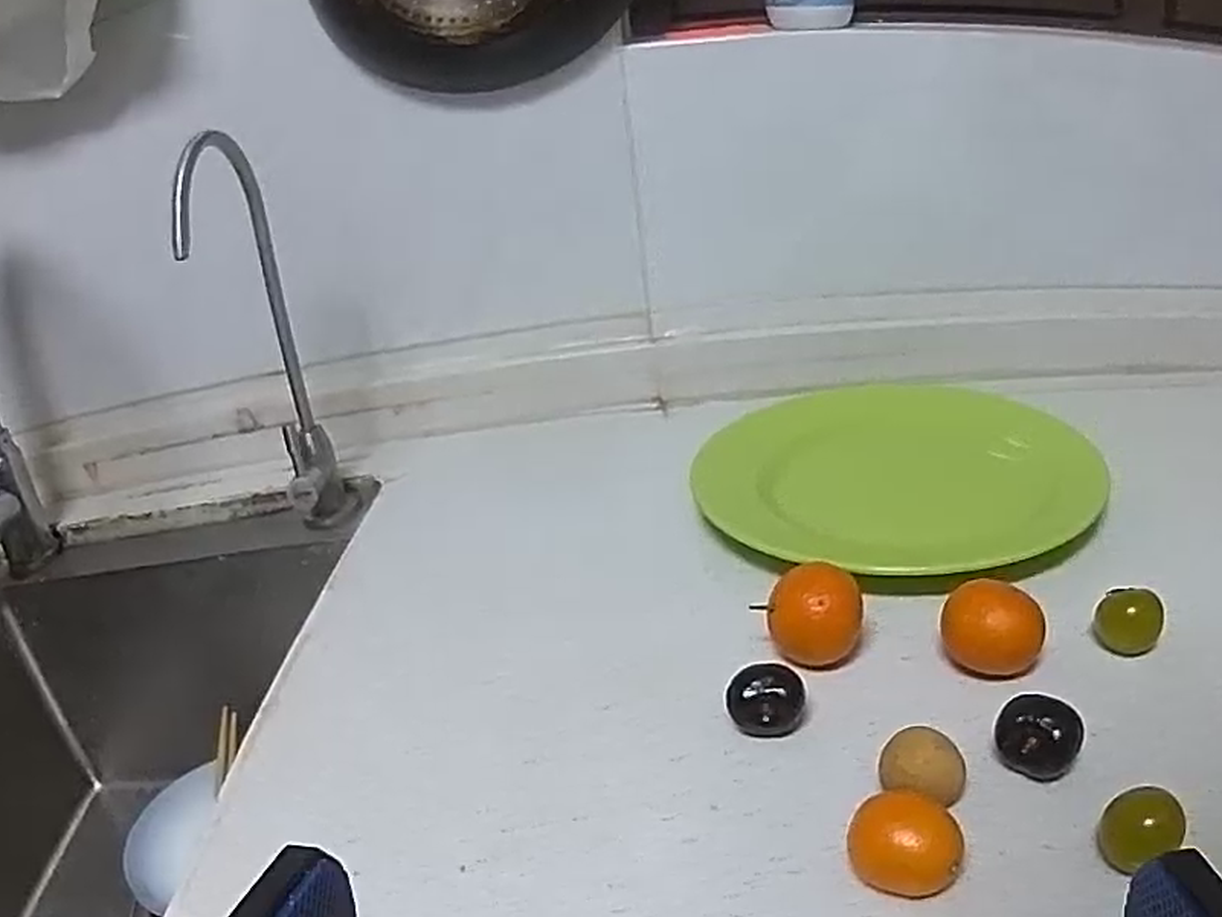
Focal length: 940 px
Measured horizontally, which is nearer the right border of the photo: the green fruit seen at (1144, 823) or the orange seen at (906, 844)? The green fruit
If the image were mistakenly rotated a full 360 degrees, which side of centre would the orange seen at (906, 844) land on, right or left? Right
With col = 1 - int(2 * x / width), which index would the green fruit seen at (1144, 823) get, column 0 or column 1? Column 0
